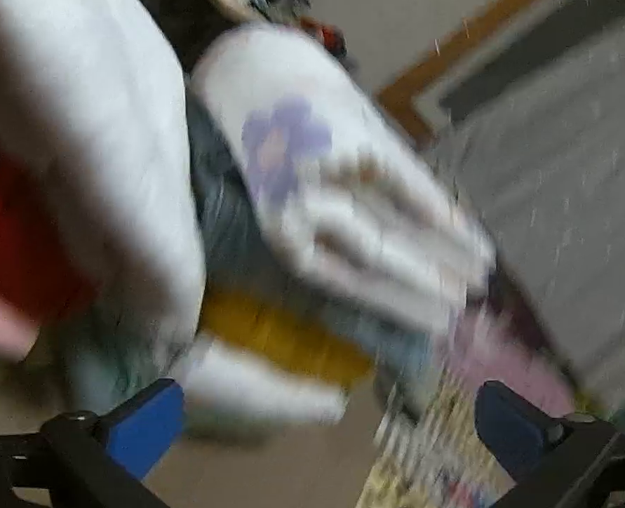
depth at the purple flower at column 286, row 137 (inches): 9.1
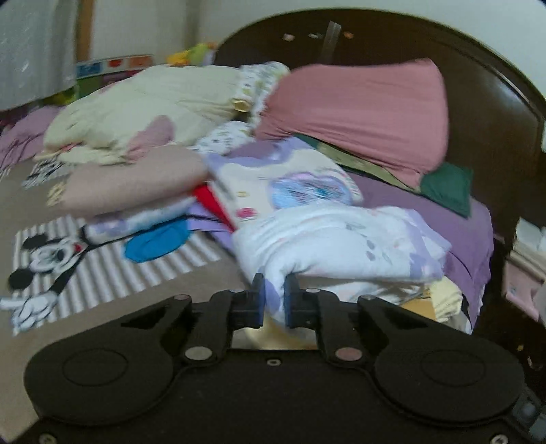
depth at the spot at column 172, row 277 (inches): 12.9
